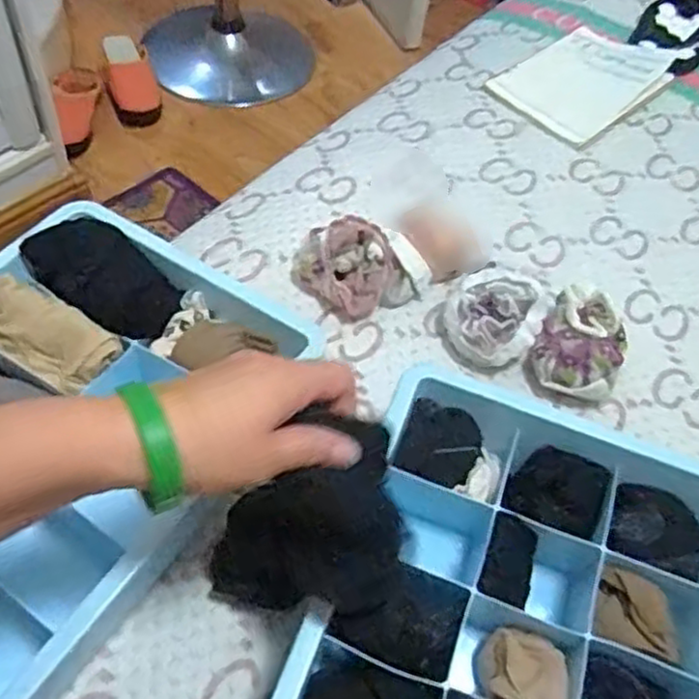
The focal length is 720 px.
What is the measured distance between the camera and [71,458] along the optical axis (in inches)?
11.66

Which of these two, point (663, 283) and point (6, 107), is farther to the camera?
point (6, 107)

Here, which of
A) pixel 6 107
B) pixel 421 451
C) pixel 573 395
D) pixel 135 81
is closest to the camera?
pixel 421 451

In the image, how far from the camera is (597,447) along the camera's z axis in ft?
1.542

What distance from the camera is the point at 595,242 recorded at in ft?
2.149

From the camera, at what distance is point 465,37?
0.849 metres

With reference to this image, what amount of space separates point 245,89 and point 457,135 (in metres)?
0.876

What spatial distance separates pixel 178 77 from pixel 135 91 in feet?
0.348

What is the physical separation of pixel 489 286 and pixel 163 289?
0.811 ft

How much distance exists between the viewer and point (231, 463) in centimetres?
32.4

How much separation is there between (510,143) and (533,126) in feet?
0.133

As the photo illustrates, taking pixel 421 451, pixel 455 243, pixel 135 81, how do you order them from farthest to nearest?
pixel 135 81
pixel 455 243
pixel 421 451

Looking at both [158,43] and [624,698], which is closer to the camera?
[624,698]

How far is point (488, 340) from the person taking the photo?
0.552 metres

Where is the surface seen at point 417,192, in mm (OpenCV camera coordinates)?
(63, -145, 670)

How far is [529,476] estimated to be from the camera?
1.589 ft

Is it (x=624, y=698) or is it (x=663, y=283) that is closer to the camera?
(x=624, y=698)

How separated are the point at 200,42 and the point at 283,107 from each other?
20.7 centimetres

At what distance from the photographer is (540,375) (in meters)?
0.548

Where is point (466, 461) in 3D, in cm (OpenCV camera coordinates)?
(7.7, 7.4, 47.8)

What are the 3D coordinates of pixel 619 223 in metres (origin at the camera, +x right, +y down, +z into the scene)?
(0.250, -0.117, 0.672)

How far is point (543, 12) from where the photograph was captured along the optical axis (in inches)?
34.49

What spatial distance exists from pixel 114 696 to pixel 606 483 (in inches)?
12.82
